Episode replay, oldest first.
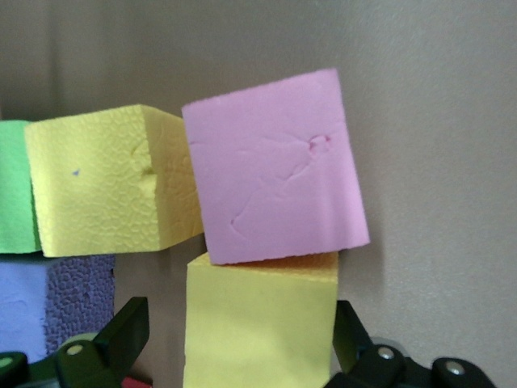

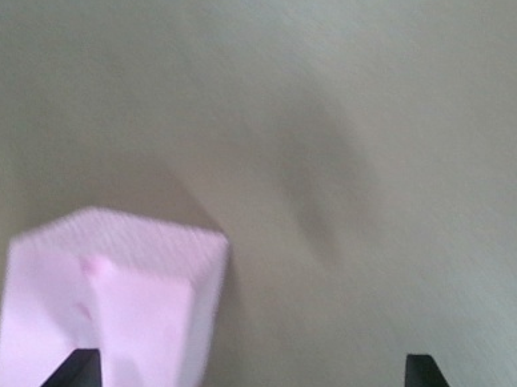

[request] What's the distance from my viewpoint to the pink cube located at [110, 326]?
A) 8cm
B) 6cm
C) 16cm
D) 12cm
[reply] C) 16cm
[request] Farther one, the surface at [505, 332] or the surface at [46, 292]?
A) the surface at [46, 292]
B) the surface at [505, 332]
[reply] B) the surface at [505, 332]
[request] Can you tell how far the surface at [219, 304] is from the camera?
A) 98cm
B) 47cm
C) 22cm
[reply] C) 22cm
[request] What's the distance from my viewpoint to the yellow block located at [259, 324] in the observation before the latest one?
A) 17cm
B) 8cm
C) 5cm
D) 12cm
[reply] D) 12cm
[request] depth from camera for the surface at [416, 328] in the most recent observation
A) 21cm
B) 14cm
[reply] A) 21cm
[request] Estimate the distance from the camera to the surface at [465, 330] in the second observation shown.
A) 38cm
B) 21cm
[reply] B) 21cm
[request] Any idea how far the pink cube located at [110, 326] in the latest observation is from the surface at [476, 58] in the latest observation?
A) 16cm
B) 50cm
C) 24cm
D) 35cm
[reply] A) 16cm
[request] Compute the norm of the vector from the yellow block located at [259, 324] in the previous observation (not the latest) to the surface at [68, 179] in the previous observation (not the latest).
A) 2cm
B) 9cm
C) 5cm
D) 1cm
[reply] B) 9cm
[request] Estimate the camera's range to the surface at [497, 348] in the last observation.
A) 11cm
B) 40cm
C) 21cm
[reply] C) 21cm
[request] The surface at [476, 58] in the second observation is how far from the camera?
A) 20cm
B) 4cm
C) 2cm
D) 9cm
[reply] A) 20cm
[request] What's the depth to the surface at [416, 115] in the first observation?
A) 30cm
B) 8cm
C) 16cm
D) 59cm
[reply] C) 16cm
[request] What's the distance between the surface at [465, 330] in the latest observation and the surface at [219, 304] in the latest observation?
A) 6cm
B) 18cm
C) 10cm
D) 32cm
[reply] C) 10cm
